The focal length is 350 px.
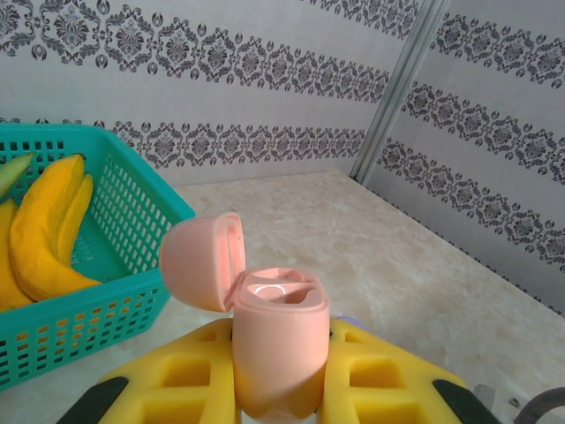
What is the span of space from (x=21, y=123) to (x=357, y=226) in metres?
0.50

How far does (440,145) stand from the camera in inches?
28.87

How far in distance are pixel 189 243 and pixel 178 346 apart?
23 mm

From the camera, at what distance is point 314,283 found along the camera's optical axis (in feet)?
0.28

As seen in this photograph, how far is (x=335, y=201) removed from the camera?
0.68 m

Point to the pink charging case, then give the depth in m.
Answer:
(278,341), 0.067 m

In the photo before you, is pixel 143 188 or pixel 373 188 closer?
pixel 143 188

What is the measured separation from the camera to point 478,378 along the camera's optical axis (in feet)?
1.26

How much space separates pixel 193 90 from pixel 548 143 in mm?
604

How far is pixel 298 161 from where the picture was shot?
719 mm

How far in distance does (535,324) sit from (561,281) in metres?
0.17

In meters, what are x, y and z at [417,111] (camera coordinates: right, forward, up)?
(0.309, 0.760, 0.227)

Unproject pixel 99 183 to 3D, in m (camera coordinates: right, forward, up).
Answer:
(-0.204, 0.397, 0.036)

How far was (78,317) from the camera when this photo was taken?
8.95 inches

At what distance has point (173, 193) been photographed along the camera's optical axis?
1.078ft

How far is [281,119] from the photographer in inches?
24.49

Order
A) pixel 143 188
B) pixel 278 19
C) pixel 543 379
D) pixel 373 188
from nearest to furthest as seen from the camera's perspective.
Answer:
pixel 143 188
pixel 543 379
pixel 278 19
pixel 373 188

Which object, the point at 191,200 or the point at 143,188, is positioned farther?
the point at 191,200
